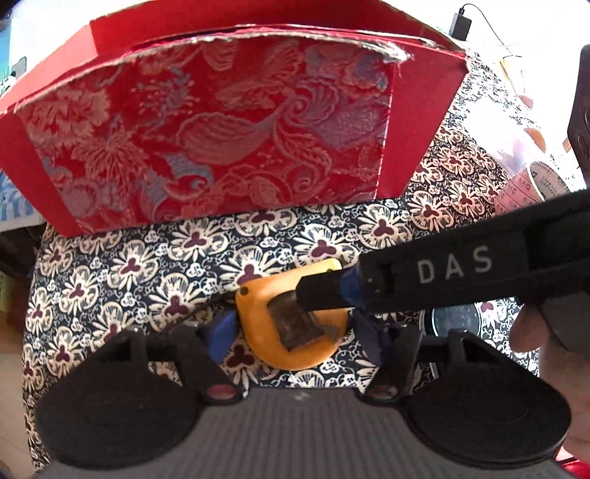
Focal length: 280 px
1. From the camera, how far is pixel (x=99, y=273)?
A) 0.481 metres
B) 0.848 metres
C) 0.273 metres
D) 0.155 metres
D
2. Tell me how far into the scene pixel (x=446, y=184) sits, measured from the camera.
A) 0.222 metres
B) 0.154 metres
A
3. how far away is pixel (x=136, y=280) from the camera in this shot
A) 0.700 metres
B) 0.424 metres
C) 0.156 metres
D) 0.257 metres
C
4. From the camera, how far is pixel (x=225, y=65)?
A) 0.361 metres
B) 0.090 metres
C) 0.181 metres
B
